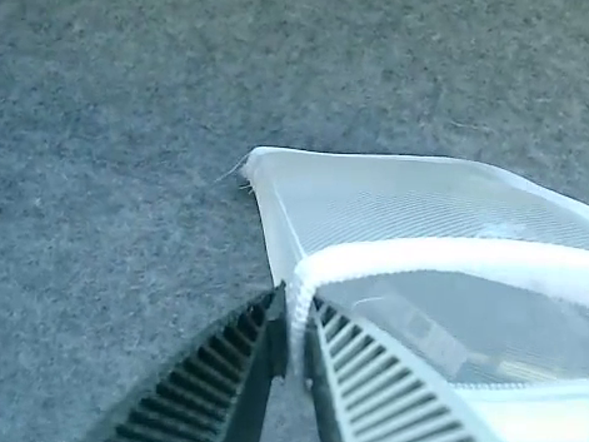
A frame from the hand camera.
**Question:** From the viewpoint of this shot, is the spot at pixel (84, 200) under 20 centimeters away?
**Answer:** No.

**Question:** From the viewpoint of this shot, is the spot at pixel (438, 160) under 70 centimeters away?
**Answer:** Yes.

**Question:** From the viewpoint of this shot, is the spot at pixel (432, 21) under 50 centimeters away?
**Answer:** Yes.

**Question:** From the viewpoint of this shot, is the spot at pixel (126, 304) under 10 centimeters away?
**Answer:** No.

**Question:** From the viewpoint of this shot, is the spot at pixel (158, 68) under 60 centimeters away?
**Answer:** Yes.

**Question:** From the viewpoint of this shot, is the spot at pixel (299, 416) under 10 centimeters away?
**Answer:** No.

